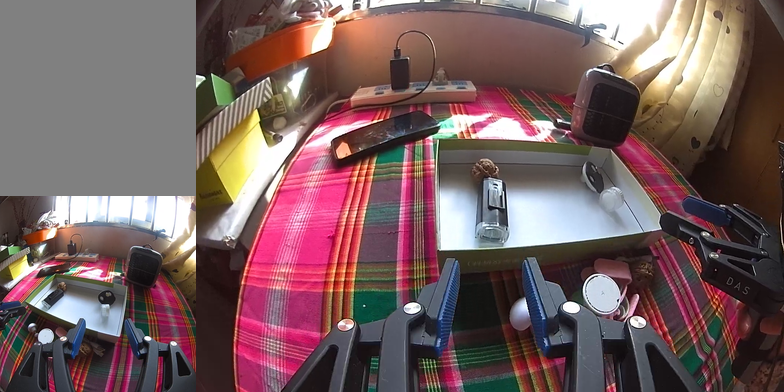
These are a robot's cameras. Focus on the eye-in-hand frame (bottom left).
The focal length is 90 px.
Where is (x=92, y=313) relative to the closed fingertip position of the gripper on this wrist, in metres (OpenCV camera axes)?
(-0.023, 0.005, 0.088)

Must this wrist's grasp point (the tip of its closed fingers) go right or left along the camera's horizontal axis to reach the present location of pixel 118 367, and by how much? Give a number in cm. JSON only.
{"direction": "right", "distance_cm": 2.4}

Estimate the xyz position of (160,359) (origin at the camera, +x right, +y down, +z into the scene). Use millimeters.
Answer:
(125, 134, 120)

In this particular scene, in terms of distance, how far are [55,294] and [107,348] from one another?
0.185 metres

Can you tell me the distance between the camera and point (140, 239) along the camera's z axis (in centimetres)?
43.6

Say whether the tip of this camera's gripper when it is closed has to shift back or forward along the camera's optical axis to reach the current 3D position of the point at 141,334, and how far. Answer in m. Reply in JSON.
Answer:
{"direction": "back", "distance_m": 0.050}

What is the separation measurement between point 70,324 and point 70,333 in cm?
7.9

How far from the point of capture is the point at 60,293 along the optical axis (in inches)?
9.61

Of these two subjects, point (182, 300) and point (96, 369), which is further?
point (182, 300)

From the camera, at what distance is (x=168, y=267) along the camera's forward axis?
0.398m

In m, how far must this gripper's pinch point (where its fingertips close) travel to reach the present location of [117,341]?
0.070

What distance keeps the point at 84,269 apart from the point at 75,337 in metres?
0.344

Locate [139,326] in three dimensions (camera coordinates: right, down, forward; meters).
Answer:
(0.094, 0.075, 0.188)

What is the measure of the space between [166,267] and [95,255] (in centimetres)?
41.2

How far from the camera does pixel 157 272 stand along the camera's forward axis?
241 millimetres

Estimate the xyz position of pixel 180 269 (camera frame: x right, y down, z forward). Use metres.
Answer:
(0.478, -0.150, 0.368)

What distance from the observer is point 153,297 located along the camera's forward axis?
264 mm

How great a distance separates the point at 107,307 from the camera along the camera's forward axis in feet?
0.641

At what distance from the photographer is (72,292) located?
27.0 centimetres

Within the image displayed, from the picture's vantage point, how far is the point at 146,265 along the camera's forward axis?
0.249 meters

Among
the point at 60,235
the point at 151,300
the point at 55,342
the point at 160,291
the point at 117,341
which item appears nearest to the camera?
the point at 55,342

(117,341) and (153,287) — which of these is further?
(153,287)

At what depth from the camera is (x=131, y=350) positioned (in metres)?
0.147

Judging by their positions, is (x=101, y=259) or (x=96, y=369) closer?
(x=96, y=369)

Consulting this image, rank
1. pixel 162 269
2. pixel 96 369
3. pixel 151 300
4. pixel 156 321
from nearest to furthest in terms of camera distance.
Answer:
pixel 96 369 < pixel 156 321 < pixel 151 300 < pixel 162 269

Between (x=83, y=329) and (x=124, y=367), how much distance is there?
110 millimetres

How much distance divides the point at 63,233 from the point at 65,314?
62.4cm
